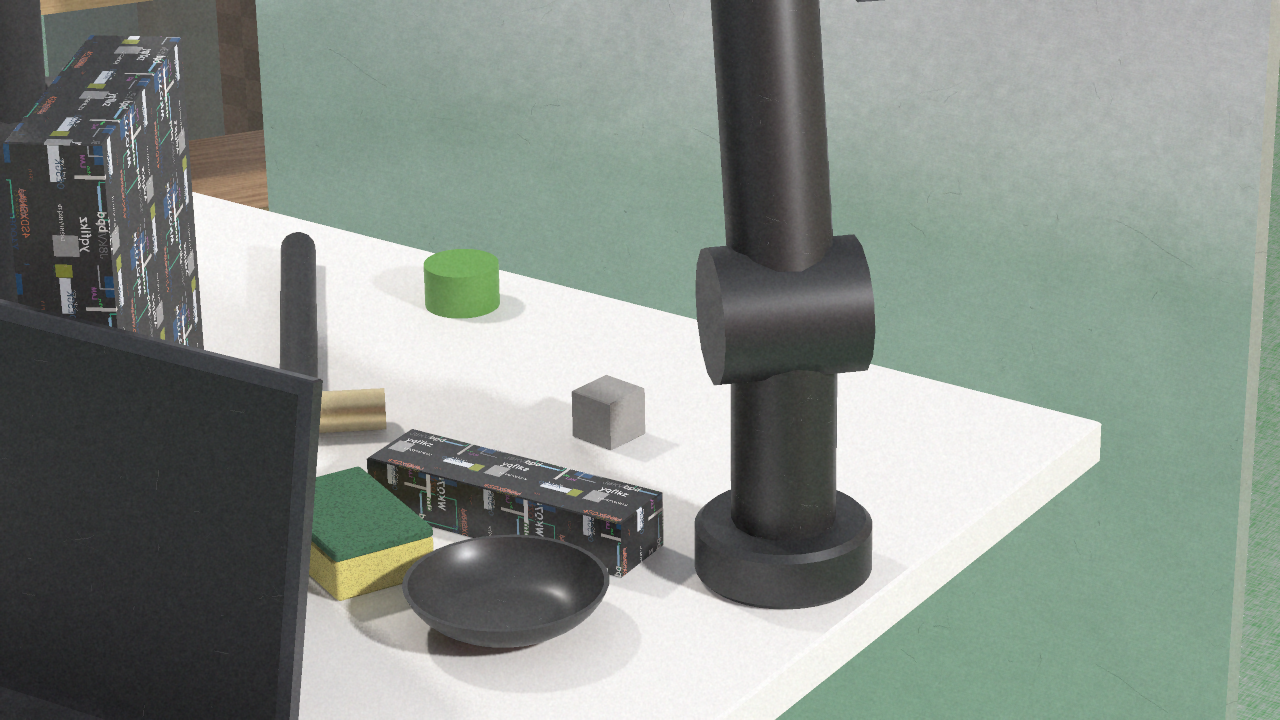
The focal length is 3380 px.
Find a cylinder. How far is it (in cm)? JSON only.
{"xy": [461, 283], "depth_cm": 231.5}
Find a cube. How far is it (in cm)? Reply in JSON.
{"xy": [608, 412], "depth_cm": 212.0}
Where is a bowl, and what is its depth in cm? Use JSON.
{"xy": [506, 589], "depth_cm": 195.3}
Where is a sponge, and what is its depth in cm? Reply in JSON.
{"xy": [362, 535], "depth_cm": 195.8}
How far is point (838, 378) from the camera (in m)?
2.226
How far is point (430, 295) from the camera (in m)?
2.330
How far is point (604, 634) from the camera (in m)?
1.911
